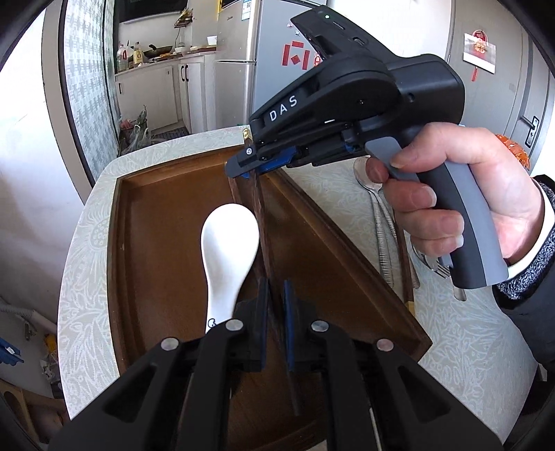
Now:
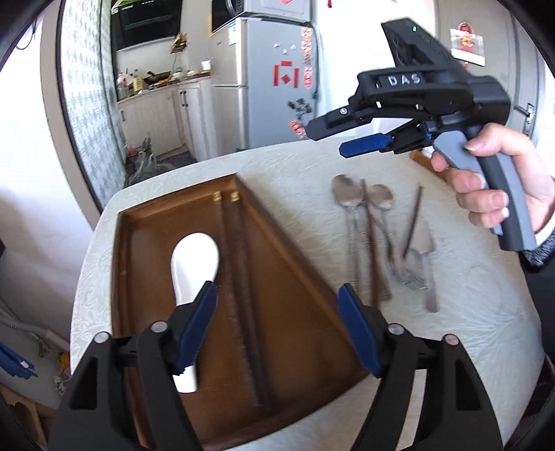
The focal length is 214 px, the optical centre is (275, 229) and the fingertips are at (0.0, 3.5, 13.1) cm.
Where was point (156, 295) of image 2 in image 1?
[164, 273]
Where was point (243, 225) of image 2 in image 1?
[262, 198]
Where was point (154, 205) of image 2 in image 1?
[159, 171]
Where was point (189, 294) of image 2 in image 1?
[223, 273]
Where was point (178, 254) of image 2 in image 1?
[208, 226]
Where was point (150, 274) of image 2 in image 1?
[154, 248]
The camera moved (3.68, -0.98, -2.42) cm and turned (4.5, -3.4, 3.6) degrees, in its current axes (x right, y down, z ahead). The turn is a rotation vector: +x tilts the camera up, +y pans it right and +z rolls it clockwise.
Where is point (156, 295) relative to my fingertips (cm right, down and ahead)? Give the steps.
Same point in image 1: (164, 273)
Lens distortion: too large to triangulate
Depth by eye ≈ 16.6 cm
Right of the camera ≈ -10.9 cm
Down from the camera ≈ 6.0 cm
Offset = (right, down, depth) - fingertips = (-10.9, 6.0, 16.6) - (0.0, 3.5, 13.1) = (-10.9, 2.5, 3.5) cm
Between the fingers? no
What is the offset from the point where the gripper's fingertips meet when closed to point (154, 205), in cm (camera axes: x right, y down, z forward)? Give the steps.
Same point in image 1: (159, 171)
Lens distortion: too large to triangulate
Depth by eye ≈ 24.3 cm
Right of the camera ≈ -15.7 cm
Down from the camera ≈ -3.1 cm
Offset = (right, down, depth) - fingertips = (-15.7, -3.1, 24.3) - (0.0, 3.5, 13.1) = (-15.7, -6.6, 11.2) cm
Between the fingers? no
